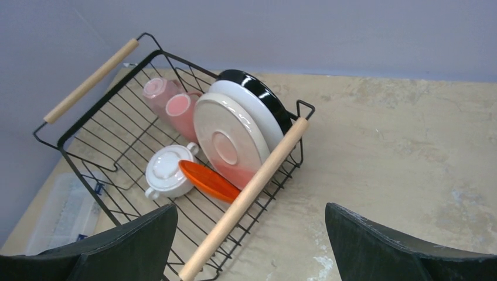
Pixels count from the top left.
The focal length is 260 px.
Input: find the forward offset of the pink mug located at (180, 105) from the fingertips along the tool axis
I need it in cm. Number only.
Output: 36
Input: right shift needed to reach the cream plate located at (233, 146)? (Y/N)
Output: N
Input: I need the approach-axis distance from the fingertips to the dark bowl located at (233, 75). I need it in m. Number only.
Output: 0.31
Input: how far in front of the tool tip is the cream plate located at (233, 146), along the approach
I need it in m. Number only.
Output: 0.25
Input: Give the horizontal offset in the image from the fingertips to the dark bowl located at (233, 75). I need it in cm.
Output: 3 left
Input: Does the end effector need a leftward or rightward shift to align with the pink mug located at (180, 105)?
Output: left
